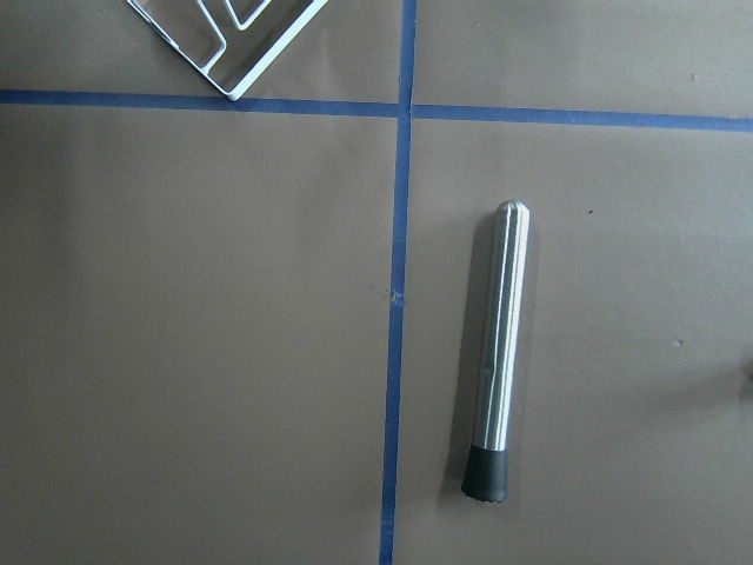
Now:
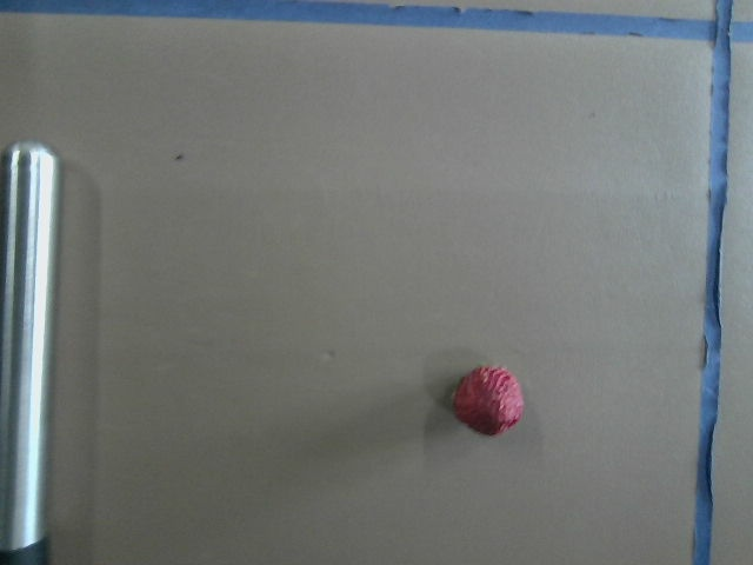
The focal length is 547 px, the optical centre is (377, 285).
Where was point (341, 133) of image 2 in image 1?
[694, 198]
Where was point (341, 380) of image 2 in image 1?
[686, 359]
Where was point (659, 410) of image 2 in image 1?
out of view
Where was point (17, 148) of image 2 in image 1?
[509, 205]
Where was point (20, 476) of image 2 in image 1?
[500, 407]
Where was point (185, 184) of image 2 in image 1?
[594, 229]
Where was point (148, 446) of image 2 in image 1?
[561, 396]
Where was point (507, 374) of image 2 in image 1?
out of view
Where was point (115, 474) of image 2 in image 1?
[540, 413]
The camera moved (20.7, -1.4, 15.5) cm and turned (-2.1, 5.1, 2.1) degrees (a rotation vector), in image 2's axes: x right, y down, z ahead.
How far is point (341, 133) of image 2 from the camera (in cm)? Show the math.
In image 1: (694, 198)
Lens distortion: small
Corrected for the turn = (694, 198) rotated by (2.1, -5.1, -2.1) degrees = (630, 171)
Disparity in x = 630 - 341 = 289 px
Pixels from centre = 630 - 377 = 253 px
Depth = (focal length * move right - pixels from centre * move ahead) / disparity = (547 * 20.7 - 253 * 15.5) / 289 = (11322.9 - 3921.5) / 289 = 7401.4 / 289 = 25.6 cm
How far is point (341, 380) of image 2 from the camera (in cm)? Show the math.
In image 1: (686, 359)
Lens distortion: small
Corrected for the turn = (686, 359) rotated by (2.1, -5.1, -2.1) degrees = (626, 326)
Disparity in x = 626 - 341 = 285 px
Pixels from centre = 626 - 377 = 249 px
Depth = (focal length * move right - pixels from centre * move ahead) / disparity = (547 * 20.7 - 249 * 15.5) / 285 = (11322.9 - 3859.5) / 285 = 7463.4 / 285 = 26.2 cm
